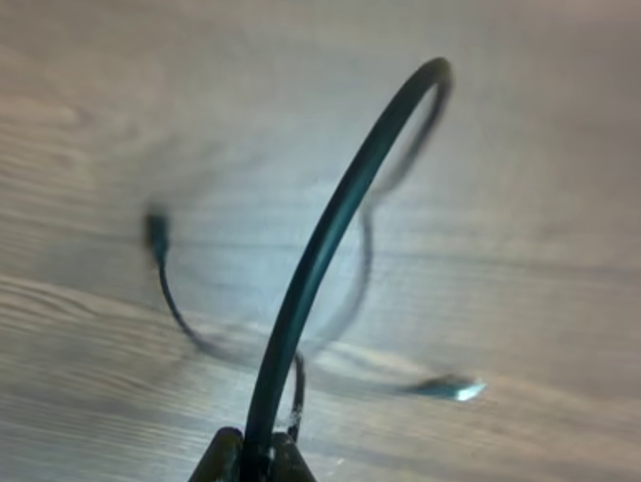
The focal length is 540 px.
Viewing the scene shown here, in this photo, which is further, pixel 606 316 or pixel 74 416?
pixel 606 316

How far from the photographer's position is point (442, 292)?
428 mm

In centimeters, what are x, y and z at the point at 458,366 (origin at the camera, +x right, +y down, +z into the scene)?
(10.5, 9.7, 42.7)

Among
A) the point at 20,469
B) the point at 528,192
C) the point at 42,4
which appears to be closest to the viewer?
the point at 20,469

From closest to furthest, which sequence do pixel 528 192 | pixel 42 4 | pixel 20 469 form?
pixel 20 469 → pixel 42 4 → pixel 528 192

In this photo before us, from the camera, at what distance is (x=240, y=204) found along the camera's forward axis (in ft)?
1.30

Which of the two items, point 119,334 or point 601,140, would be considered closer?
point 119,334

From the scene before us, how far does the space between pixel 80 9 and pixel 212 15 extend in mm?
95

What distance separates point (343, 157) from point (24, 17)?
25.2 cm

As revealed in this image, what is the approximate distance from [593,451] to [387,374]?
0.18 meters

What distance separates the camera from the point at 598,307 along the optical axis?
46.0 cm

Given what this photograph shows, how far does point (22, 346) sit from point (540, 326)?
390 millimetres

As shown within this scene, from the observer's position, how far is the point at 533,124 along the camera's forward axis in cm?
45.9

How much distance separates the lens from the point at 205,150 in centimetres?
39.2

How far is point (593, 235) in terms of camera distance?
1.525 feet

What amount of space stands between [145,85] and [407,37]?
0.674 feet

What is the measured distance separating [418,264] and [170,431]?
0.22m

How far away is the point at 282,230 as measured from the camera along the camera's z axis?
0.40m

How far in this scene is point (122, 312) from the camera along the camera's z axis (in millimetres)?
368

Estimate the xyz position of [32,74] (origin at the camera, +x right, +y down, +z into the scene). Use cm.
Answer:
(-20.4, -11.8, 36.6)

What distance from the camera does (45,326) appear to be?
0.35 metres

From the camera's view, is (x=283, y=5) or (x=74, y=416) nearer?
(x=74, y=416)

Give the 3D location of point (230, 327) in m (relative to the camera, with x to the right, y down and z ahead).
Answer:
(-0.066, 0.063, 0.386)
